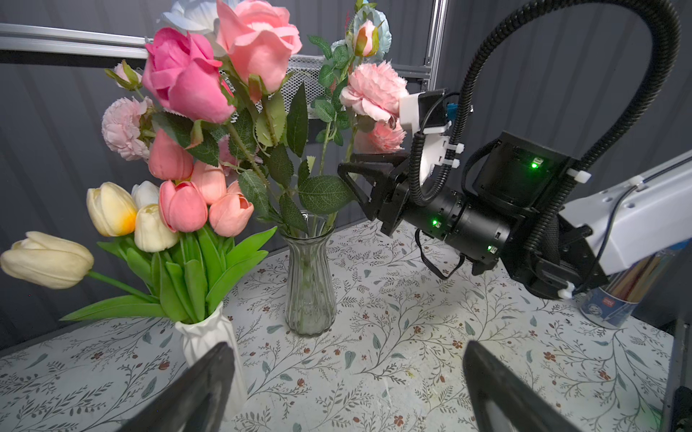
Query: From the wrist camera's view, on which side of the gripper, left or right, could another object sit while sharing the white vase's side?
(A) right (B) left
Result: (B) left
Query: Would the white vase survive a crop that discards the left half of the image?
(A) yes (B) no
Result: (B) no
